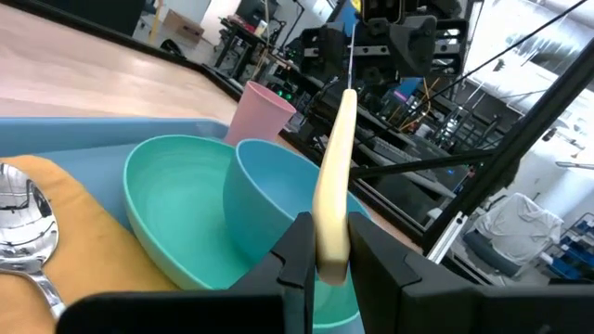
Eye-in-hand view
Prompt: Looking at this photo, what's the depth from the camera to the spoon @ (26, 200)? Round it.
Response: 16 centimeters.

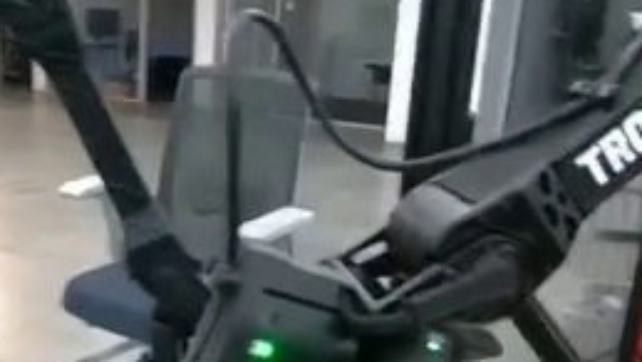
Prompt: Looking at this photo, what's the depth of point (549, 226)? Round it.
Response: 39 centimeters.

